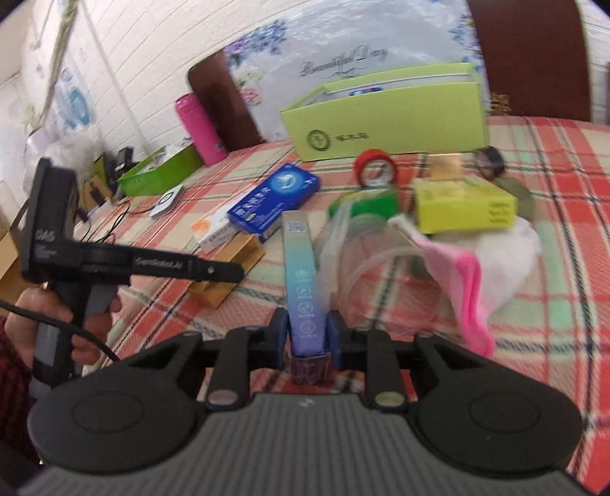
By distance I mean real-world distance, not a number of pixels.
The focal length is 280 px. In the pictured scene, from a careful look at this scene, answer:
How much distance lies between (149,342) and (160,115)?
2.589 feet

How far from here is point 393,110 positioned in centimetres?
30.4

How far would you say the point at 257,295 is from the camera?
0.25 m

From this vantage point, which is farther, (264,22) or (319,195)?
(264,22)

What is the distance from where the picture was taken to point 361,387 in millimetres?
152

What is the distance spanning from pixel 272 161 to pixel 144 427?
489mm

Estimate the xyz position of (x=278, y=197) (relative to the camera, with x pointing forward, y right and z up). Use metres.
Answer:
(0.325, -0.031, 0.057)

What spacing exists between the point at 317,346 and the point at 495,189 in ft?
0.52

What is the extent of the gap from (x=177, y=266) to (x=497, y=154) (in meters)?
0.31

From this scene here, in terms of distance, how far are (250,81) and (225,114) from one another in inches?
5.20

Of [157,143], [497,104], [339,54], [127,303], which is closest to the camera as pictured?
[127,303]

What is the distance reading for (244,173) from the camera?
501 millimetres

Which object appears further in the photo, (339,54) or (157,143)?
(157,143)

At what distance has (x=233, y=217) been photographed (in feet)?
1.03

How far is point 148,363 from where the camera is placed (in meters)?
0.07

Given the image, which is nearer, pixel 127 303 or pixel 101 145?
pixel 127 303

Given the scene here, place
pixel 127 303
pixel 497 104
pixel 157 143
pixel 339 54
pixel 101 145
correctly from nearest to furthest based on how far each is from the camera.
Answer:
pixel 127 303
pixel 497 104
pixel 339 54
pixel 157 143
pixel 101 145

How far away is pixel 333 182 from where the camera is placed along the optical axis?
0.35m

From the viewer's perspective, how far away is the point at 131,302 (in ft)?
1.03

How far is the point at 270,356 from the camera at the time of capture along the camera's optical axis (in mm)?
91

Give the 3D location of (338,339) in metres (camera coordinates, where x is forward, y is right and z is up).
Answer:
(0.099, 0.012, -0.034)

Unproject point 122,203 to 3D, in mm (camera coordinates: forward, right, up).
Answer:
(753, -574, 136)

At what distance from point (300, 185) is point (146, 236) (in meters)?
0.32
